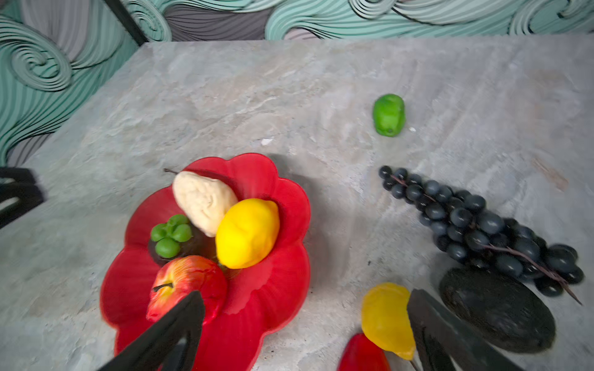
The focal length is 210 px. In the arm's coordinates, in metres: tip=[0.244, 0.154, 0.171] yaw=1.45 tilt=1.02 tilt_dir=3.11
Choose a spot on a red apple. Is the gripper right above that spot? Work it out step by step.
Red apple: at (188, 273)
Where the gripper would land: (326, 311)
Offset right in the image ~ -0.135 m
Offset up in the image ~ 0.031 m
Image right, in the arm's axes = (cos(yaw), sin(yaw)) = (cos(1.45), sin(1.45)) = (0.121, 0.993)
Image up, in the arm's axes = (-sin(yaw), cos(yaw)) = (-0.993, 0.121)
Move = offset right * image right + offset up * image up = -0.135 * (0.121, 0.993) + 0.031 * (-0.993, 0.121) = (-0.047, -0.130) m
New position = tip + move = (0.244, 0.154) + (-0.047, -0.130) = (0.197, 0.024) m
Distance to move = sqrt((-0.047)**2 + (-0.130)**2) = 0.138 m
Lined up (within 0.02 m)? 0.138 >= 0.02, so no
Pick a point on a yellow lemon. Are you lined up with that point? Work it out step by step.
Yellow lemon: at (250, 224)
Where the gripper would land: (326, 311)
Offset right in the image ~ -0.078 m
Offset up in the image ~ 0.080 m
Image right, in the arm's axes = (cos(yaw), sin(yaw)) = (cos(1.45), sin(1.45)) = (0.121, 0.993)
Image up, in the arm's axes = (-sin(yaw), cos(yaw)) = (-0.993, 0.121)
Move = offset right * image right + offset up * image up = -0.078 * (0.121, 0.993) + 0.080 * (-0.993, 0.121) = (-0.089, -0.068) m
New position = tip + move = (0.244, 0.154) + (-0.089, -0.068) = (0.155, 0.086) m
Distance to move = sqrt((-0.089)**2 + (-0.068)**2) = 0.112 m
Lined up (within 0.02 m)? 0.112 >= 0.02, so no
